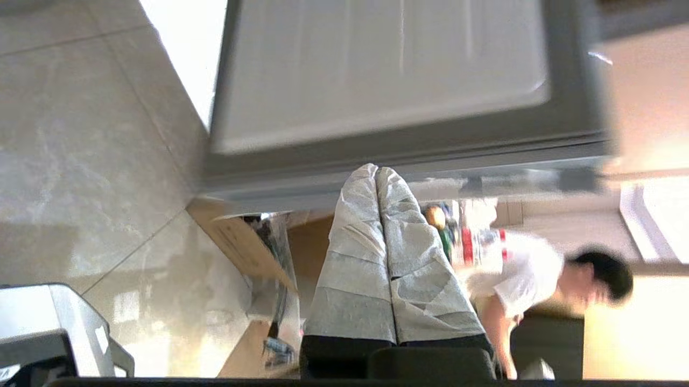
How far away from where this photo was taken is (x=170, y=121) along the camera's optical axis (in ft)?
4.302

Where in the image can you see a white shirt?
(532, 269)

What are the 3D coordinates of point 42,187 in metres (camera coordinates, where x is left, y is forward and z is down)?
(0.800, 0.931, -0.027)

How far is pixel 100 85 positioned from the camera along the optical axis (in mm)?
1103

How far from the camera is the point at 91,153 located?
1.052 metres

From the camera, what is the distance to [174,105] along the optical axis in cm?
133.8

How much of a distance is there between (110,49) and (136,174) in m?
0.413

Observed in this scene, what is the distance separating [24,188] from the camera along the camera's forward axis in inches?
35.35

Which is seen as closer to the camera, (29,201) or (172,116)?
(29,201)

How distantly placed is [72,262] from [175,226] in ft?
1.094

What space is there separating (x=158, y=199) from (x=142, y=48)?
0.540 m

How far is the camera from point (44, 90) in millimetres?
967

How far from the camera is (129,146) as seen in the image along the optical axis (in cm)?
116.4

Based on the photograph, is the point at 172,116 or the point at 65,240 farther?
the point at 172,116

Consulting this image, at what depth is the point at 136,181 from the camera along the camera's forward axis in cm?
116.8

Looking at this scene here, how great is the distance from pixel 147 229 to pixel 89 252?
0.191 m

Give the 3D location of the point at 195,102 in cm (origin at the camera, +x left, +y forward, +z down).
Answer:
(59.5, 140.8, -38.0)
